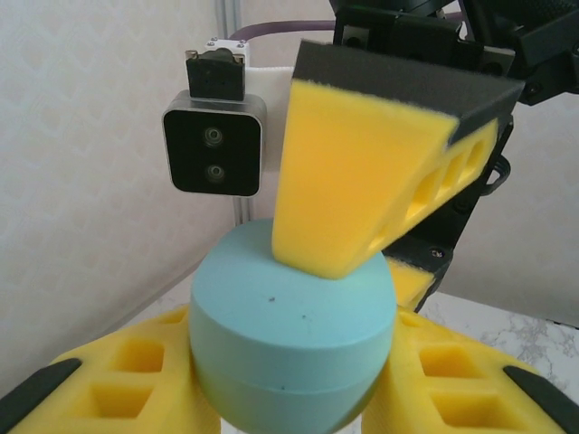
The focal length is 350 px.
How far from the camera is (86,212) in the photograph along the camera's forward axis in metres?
0.508

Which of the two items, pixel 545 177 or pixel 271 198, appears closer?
pixel 545 177

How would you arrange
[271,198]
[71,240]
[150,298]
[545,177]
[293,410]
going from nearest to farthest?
[293,410] → [71,240] → [545,177] → [150,298] → [271,198]

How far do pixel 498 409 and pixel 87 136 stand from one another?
55.1cm

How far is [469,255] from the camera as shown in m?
0.656

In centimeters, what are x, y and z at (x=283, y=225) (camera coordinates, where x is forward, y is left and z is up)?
(6.8, 0.1, -0.2)

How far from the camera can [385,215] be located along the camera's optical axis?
0.205 feet

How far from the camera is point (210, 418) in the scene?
0.072 meters

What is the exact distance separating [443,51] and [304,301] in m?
0.095

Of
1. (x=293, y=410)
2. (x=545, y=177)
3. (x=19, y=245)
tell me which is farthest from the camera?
(x=545, y=177)

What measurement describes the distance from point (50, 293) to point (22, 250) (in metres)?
0.079

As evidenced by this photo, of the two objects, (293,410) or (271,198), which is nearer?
(293,410)

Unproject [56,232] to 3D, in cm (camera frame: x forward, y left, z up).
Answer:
(47.5, 31.4, -2.2)

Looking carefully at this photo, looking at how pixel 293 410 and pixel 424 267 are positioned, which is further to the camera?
pixel 424 267

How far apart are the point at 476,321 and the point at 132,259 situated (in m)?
0.585

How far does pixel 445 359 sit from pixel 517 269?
26.78 inches

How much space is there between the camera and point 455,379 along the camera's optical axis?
5.5cm

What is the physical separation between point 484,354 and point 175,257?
693mm

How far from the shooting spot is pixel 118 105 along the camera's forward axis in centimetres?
51.8

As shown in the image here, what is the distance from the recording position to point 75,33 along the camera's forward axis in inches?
17.39

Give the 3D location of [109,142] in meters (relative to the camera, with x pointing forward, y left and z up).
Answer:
(0.519, 0.263, 0.109)

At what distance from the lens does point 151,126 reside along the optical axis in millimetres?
582

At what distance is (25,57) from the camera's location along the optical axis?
1.310 feet
